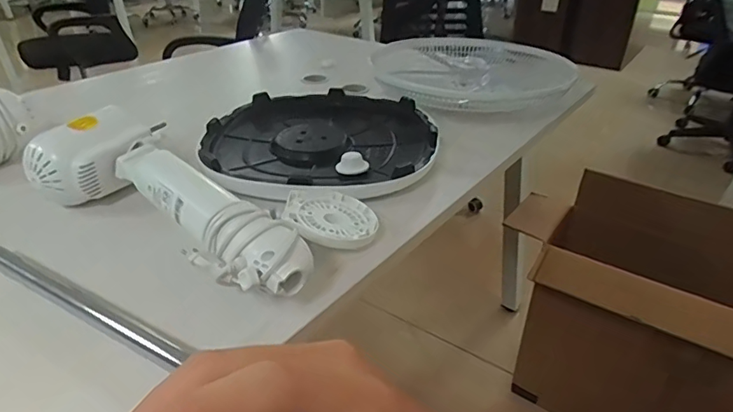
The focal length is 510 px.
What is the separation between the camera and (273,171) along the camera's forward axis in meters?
0.787

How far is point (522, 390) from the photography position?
137.9cm

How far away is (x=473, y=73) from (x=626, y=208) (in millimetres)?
481

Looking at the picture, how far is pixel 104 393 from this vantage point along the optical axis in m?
0.452

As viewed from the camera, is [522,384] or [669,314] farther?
[522,384]

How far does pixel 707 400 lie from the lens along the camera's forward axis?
108.7cm

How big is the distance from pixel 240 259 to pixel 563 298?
2.831 feet

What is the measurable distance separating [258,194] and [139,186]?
0.527 ft

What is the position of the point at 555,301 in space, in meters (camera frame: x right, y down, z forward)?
(0.434, 0.219, 1.165)

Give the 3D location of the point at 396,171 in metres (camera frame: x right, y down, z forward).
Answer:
(0.045, -0.051, 0.748)

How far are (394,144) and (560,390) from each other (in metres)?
0.833

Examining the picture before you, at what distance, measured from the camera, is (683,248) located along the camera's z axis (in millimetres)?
1117

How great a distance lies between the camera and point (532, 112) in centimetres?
102.8

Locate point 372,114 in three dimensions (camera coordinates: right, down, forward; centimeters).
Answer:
(1.2, -18.2, 100.4)

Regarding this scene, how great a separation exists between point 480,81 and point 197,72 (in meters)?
1.098

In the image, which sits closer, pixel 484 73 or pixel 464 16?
pixel 484 73

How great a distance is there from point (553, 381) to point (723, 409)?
0.354 m

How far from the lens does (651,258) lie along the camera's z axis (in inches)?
45.16

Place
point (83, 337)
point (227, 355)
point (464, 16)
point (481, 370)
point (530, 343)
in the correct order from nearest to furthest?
point (227, 355)
point (83, 337)
point (530, 343)
point (481, 370)
point (464, 16)

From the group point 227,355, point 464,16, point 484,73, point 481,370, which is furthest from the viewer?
point 464,16

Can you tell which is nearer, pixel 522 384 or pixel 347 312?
pixel 522 384

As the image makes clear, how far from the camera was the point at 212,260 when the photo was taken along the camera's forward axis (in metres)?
0.540

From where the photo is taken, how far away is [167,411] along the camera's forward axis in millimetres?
125
